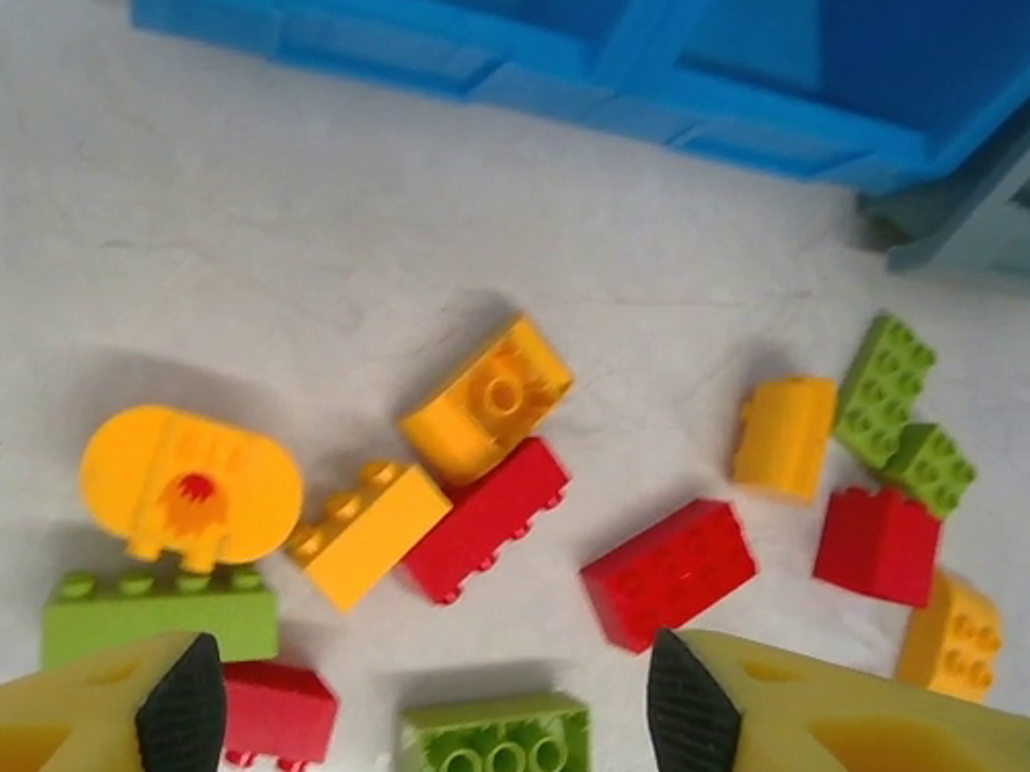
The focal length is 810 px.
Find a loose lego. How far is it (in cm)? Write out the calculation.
Pixel: (671, 571)
Edge pixels: (598, 618), (742, 531)
Size in the image = sqrt((742 - 598)^2 + (618 - 531)^2) = 168 px
True size: about 6.6 cm
Distance = focal length * true size / size in the image = 810 * 6.6 / 168 = 31.8 cm
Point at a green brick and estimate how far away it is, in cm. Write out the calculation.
Pixel: (495, 756)
Edge pixels: (396, 771), (592, 745)
Size in the image = sqrt((592 - 396)^2 + (771 - 745)^2) = 198 px
True size: about 6.8 cm
Distance = focal length * true size / size in the image = 810 * 6.8 / 198 = 27.8 cm
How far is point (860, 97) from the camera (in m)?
0.343
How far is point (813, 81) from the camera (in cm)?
36.3
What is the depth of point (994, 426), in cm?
39.1
